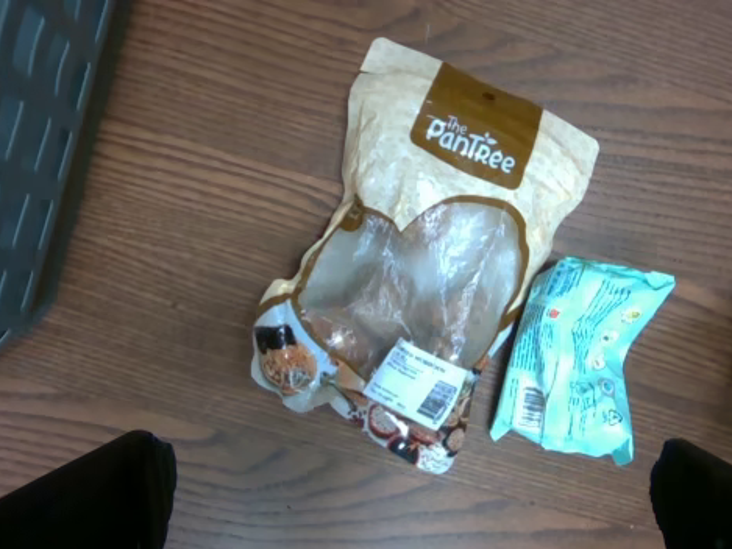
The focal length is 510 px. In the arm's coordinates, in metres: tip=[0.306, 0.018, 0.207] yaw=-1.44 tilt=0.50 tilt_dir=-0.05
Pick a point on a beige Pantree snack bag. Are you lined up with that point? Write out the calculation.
Beige Pantree snack bag: at (381, 328)
Going straight down, the gripper lands at: (375, 356)
Error right in the picture ≈ 0.003 m
Error up in the picture ≈ 0.016 m
Picture right, in the arm's axes = (cos(yaw), sin(yaw)) = (cos(-1.44), sin(-1.44)) = (0.130, -0.991)
Picture up, in the arm's axes = (-sin(yaw), cos(yaw)) = (0.991, 0.130)
Move = error right × picture right + error up × picture up = 0.003 × (0.130, -0.991) + 0.016 × (0.991, 0.130) = (0.016, -0.001) m
Goal = tip + move = (0.306, 0.018) + (0.016, -0.001) = (0.322, 0.017) m
Length of the move = √(0.016² + (-0.001)²) = 0.016 m
Lined up (within 0.02 m)? 0.016 < 0.02, so yes
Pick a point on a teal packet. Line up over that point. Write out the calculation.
Teal packet: at (592, 304)
Going straight down, the gripper lands at: (375, 356)
Error right in the picture ≈ 0.122 m
Error up in the picture ≈ 0.029 m
Picture right, in the arm's axes = (cos(yaw), sin(yaw)) = (cos(-1.44), sin(-1.44)) = (0.130, -0.991)
Picture up, in the arm's axes = (-sin(yaw), cos(yaw)) = (0.991, 0.130)
Move = error right × picture right + error up × picture up = 0.122 × (0.130, -0.991) + 0.029 × (0.991, 0.130) = (0.045, -0.117) m
Goal = tip + move = (0.306, 0.018) + (0.045, -0.117) = (0.351, -0.099) m
Length of the move = √(0.045² + (-0.117)²) = 0.125 m
Lined up already (within 0.02 m)? 0.125 ≥ 0.02, so no
